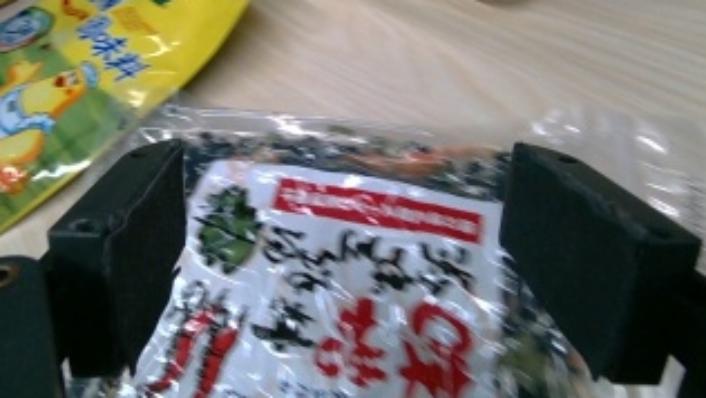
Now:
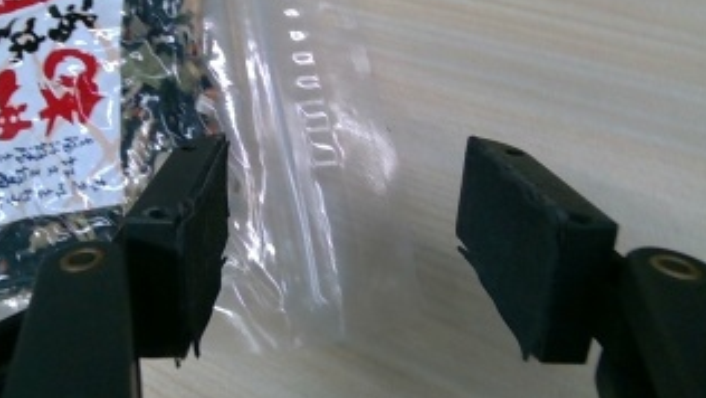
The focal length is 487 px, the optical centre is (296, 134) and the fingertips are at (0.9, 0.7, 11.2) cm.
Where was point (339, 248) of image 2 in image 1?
out of view
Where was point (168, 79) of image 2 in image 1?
[546, 387]
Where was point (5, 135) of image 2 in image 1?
[358, 378]
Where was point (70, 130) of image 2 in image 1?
out of view
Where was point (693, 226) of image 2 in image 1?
out of view
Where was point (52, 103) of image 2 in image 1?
[414, 364]
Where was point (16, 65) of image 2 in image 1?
[378, 298]
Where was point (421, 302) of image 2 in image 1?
out of view
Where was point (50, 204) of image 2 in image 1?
out of view
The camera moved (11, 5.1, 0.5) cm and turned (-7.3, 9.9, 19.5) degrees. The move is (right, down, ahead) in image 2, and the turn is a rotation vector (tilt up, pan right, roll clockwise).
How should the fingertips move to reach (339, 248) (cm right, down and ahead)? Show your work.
In image 1: out of view, so can't triangulate
Depth ≈ 13.9 cm
Right of the camera = (x − centre x) × depth / focal length = (339 − 296) × 13.9 / 487 = 1.2 cm
Down from the camera = (y − centre y) × depth / focal length = (248 − 134) × 13.9 / 487 = 3.3 cm
From the fingertips = (right, down, depth) − fingertips = (1.2, 3.3, 13.9) − (0.9, 0.7, 11.2) = (0.3, 2.6, 2.7) cm
Between the fingers? no
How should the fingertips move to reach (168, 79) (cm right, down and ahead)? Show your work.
In image 1: (546, 387)
Lens distortion: small
With the camera's turn undone = (546, 387) rotated by (7.3, -9.9, -19.5) degrees = (491, 227)
Shift in x = 491 − 168 = 323 px
Pixels from centre = 491 − 296 = 195 px
Depth = (focal length × move right − pixels from centre × move ahead) / shift = (487 × 11 − 195 × 0.5) / 323 = (5357 − 97.5) / 323 = 5259.5 / 323 = 16.3 cm
Right of the camera = (x − centre x) × depth / focal length = (168 − 296) × 16.3 / 487 = -4.3 cm
Down from the camera = (y − centre y) × depth / focal length = (79 − 134) × 16.3 / 487 = -1.8 cm
From the fingertips = (right, down, depth) − fingertips = (-4.3, -1.8, 16.3) − (0.9, 0.7, 11.2) = (-5.2, -2.5, 5.1) cm
Between the fingers? no
